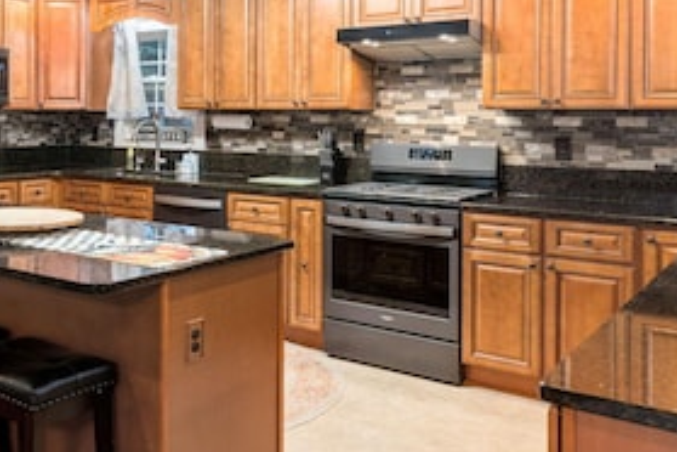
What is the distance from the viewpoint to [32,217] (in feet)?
9.24

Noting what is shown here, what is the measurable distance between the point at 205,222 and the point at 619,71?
2.43m

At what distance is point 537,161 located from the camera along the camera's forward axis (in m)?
4.50

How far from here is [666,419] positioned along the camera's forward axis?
4.38 feet

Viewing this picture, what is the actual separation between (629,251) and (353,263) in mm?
1324

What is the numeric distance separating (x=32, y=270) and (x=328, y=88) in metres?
2.86

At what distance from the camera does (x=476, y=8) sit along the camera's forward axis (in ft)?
13.7

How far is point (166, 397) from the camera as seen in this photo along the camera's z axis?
231cm

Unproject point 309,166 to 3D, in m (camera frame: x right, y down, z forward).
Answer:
(-0.20, -0.40, 5.21)

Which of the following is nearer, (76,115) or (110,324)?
(110,324)

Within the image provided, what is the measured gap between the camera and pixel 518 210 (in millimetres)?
3904

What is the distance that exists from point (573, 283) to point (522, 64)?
1097mm

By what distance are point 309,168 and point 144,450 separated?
3.07 metres

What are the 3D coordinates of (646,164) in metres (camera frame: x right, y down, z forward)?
(1.49, -0.33, 4.26)

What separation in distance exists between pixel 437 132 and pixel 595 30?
109cm

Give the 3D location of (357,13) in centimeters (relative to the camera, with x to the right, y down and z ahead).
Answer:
(11, -123, 451)

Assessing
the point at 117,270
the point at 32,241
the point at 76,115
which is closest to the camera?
the point at 117,270

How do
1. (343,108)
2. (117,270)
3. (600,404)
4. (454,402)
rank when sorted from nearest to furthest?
(600,404) < (117,270) < (454,402) < (343,108)

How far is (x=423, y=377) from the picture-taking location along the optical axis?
4.26 m

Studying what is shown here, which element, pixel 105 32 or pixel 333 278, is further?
pixel 105 32

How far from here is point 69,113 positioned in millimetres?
6139

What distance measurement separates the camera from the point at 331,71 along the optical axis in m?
4.66

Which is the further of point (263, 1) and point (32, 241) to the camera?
point (263, 1)
